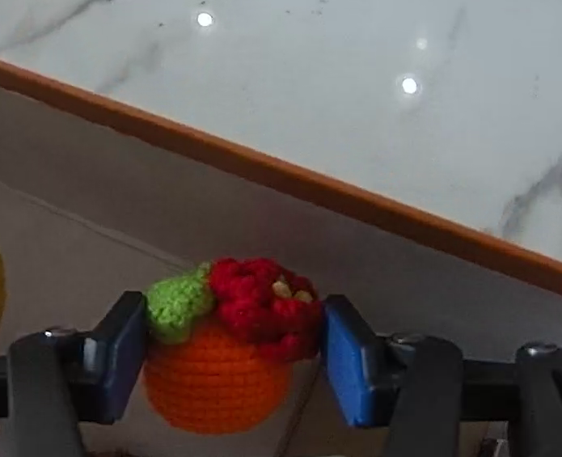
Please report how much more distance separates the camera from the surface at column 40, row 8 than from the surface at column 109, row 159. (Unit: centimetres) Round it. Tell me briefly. That's about 12 cm.
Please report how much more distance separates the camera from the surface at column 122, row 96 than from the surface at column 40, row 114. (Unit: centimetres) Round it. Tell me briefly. That's about 11 cm.
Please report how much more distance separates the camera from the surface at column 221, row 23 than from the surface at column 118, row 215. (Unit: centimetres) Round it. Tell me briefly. That's about 7 cm.
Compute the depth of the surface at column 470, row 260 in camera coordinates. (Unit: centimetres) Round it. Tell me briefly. 13 cm, roughly.
